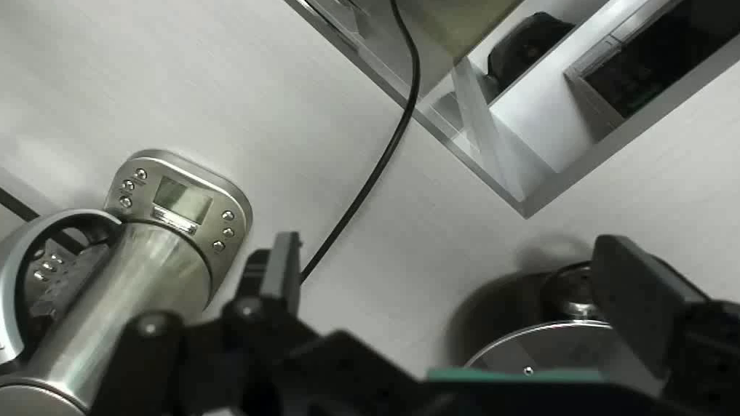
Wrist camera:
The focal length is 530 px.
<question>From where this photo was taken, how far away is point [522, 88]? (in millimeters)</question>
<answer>990 millimeters.</answer>
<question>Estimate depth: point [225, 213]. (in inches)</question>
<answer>25.1 inches.</answer>
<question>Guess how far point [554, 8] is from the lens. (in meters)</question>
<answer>1.290 meters.</answer>
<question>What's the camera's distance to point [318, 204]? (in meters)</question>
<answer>0.635 meters.</answer>
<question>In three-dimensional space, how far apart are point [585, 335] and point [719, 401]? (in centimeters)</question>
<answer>56.5 centimeters.</answer>
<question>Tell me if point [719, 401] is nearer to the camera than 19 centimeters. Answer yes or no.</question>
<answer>Yes.</answer>
